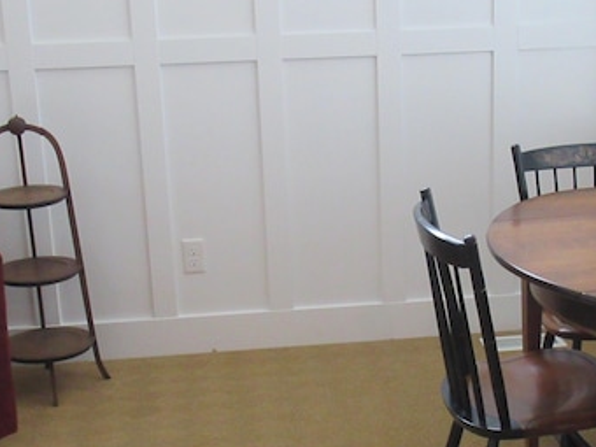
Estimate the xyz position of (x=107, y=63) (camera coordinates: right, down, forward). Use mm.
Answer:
(-624, -524, 3893)

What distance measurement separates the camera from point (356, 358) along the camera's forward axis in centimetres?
397

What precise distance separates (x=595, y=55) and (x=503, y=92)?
35 cm

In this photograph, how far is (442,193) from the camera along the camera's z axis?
4.06 m

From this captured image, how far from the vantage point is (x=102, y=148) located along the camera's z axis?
13.0 ft

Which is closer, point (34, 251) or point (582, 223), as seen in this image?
point (582, 223)

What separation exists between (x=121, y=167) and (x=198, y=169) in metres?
0.26

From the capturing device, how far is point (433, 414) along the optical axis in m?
3.48

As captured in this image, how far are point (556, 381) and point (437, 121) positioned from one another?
158 centimetres

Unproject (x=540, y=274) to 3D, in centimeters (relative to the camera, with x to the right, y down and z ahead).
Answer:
(51, 11, 239)

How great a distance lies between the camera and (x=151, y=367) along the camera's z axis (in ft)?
13.2

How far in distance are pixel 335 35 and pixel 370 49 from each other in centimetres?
13

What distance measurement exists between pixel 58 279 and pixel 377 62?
1278 mm

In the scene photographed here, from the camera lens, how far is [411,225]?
410cm

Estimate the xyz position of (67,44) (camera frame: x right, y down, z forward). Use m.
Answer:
(-0.75, -0.58, 3.87)

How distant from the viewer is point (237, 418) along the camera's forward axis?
3.56m

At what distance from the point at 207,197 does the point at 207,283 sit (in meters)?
0.31

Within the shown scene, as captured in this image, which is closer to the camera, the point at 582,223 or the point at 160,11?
the point at 582,223

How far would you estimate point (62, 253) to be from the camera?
4.05 meters

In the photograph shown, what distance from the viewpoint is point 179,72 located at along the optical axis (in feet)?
12.9

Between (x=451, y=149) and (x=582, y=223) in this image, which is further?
(x=451, y=149)
